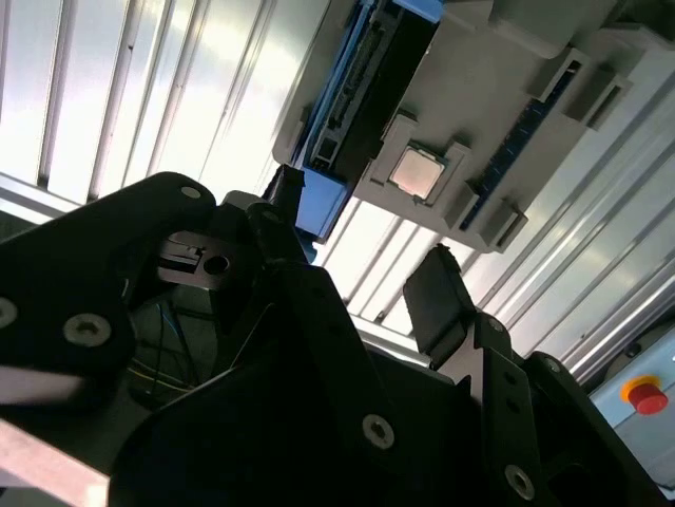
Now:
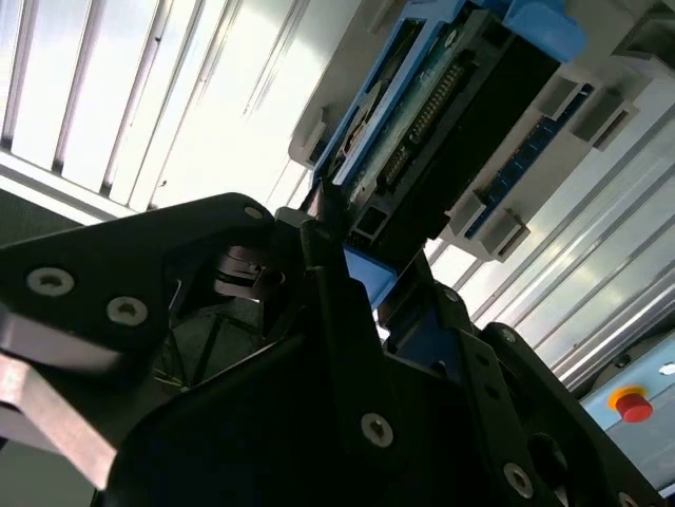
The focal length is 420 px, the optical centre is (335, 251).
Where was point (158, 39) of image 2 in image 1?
[131, 47]
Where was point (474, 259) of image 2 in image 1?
[471, 251]
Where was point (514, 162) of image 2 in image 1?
[505, 148]
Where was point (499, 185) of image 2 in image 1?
[492, 173]
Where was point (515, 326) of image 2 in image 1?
[519, 318]
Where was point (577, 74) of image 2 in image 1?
[563, 51]
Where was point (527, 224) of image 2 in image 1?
[525, 211]
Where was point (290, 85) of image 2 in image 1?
[267, 83]
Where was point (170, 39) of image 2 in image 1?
[142, 46]
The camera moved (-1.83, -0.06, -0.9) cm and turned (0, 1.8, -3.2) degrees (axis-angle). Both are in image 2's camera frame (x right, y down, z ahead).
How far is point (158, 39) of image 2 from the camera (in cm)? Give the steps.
In image 1: (131, 47)
Lens distortion: small
Corrected for the turn = (131, 47) rotated by (0, -1.8, 3.2) degrees = (126, 32)
Parallax in x = 126 − 158 = -32 px
Pixels from centre = 126 − 335 = -209 px
Depth = (focal length × move right − pixels from centre × move ahead) ÷ parallax = (420 × (-1.83) − (-209) × (-0.9)) ÷ (-32) = (-768.6 − 188.1) ÷ (-32) = -956.7 ÷ (-32) = 29.9 cm
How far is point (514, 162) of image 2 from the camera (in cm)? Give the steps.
In image 1: (505, 148)
Lens distortion: small
Corrected for the turn = (505, 148) rotated by (0, -1.8, 3.2) degrees = (495, 158)
Parallax in x = 495 − 514 = -19 px
Pixels from centre = 495 − 335 = 160 px
Depth = (focal length × move right − pixels from centre × move ahead) ÷ parallax = (420 × (-1.83) − 160 × (-0.9)) ÷ (-19) = (-768.6 − (-144)) ÷ (-19) = -624.6 ÷ (-19) = 32.9 cm
